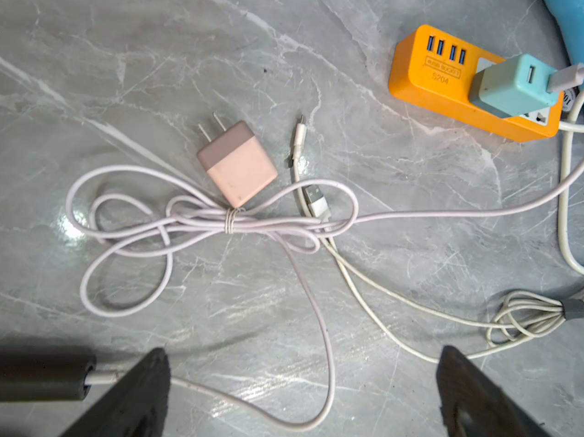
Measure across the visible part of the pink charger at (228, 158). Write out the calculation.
Physical size ≈ 4.0 cm
Edges: (208, 174), (256, 138)
Size in pixels = √((256 − 208)² + (174 − 138)²) = 60 px
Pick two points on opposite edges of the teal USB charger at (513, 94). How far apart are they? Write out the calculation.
Physical size ≈ 4.5 cm
Edges: (510, 58), (516, 116)
Size in pixels = √((516 − 510)² + (116 − 58)²) = 58 px
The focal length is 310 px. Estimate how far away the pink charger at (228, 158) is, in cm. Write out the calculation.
Depth = focal length × physical size / size in pixels = 310 × 4.0 / 60 = 20.7 cm
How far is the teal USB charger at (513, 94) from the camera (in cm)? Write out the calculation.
Depth = focal length × physical size / size in pixels = 310 × 4.5 / 58 = 24.1 cm
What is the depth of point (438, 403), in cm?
28.5
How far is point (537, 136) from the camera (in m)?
0.286
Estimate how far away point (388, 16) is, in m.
0.275
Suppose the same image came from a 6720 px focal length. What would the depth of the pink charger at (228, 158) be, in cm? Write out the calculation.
Depth = focal length × physical size / size in pixels = 6720 × 4.0 / 60 = 448.0 cm
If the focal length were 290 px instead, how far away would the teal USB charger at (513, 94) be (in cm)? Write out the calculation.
Depth = focal length × physical size / size in pixels = 290 × 4.5 / 58 = 22.5 cm
